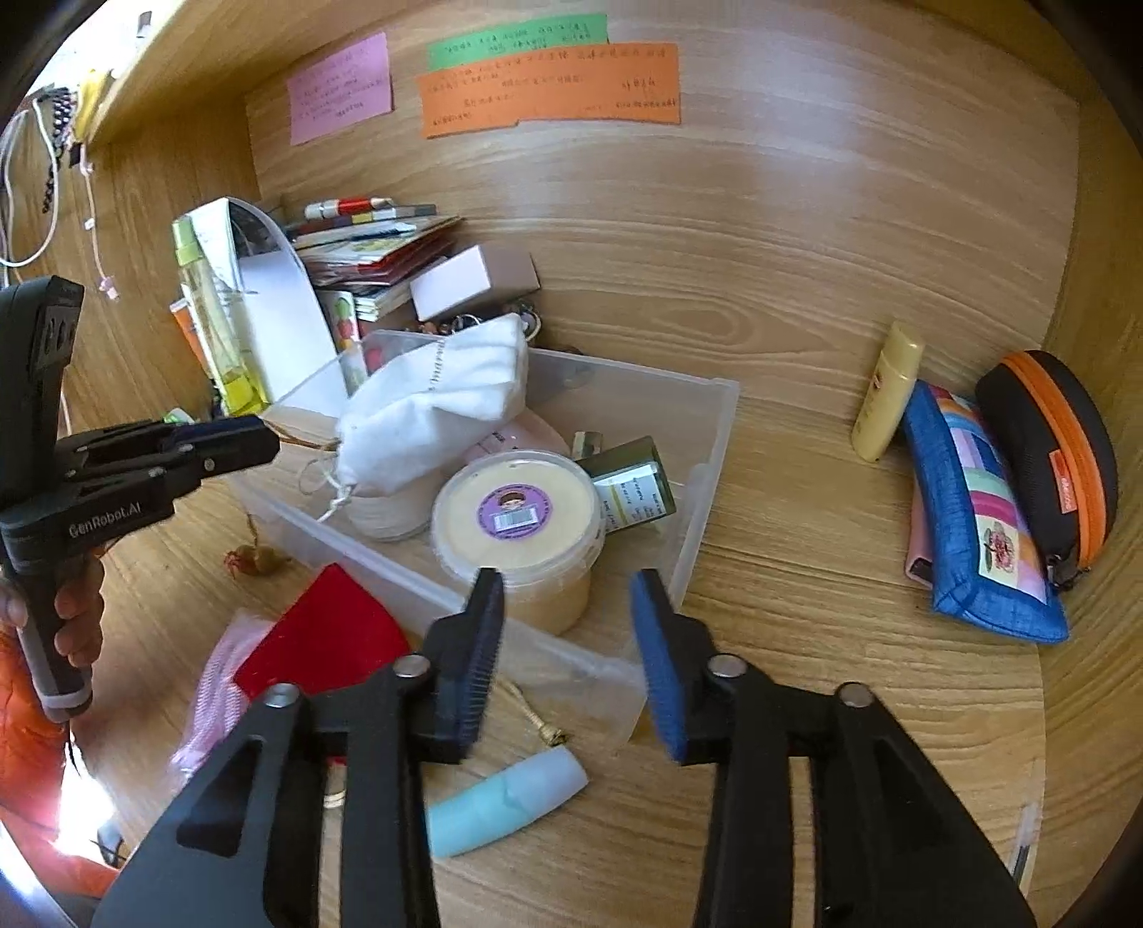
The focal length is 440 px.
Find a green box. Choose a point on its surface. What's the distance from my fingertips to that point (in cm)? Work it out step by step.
Where the fingertips would meet: at (569, 594), depth ≈ 12.9 cm
Green box: at (633, 486), depth ≈ 20.2 cm
Forward = object depth - fingertip depth = 20.2 - 12.9 = 7.3 cm
Right of the fingertips ≈ 3.0 cm
Down from the fingertips ≈ -3.0 cm
Straight-line distance = √(forward² + right² + down²) = √(7.3² + 3.0² + (-3.0)²) = 8.4 cm
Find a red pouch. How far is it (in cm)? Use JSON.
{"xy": [322, 636], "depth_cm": 15.8}
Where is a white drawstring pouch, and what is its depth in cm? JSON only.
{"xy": [436, 407], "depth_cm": 17.2}
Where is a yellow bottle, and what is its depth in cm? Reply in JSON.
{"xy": [886, 400], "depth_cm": 23.7}
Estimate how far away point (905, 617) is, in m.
0.183
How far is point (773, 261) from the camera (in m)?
0.259
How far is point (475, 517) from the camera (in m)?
0.170
